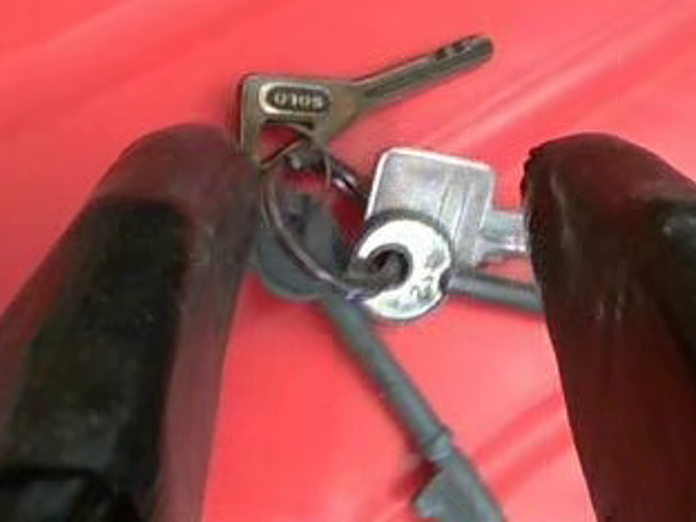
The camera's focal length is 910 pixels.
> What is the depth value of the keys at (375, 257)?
14.8 cm
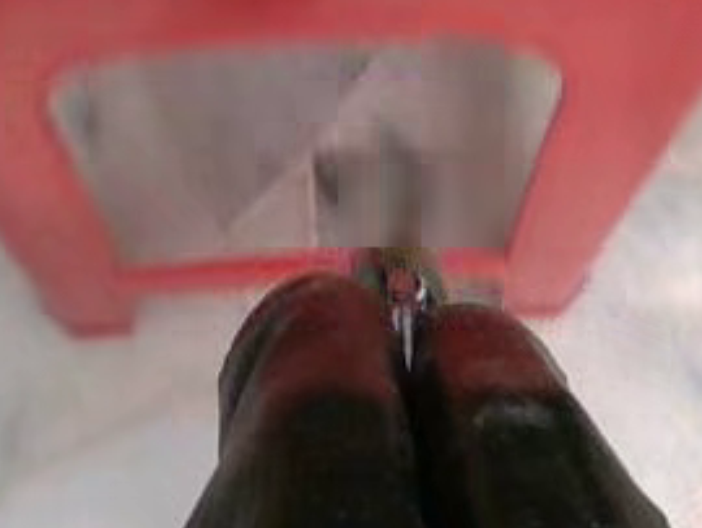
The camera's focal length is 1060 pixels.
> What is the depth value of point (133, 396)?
64.5 cm
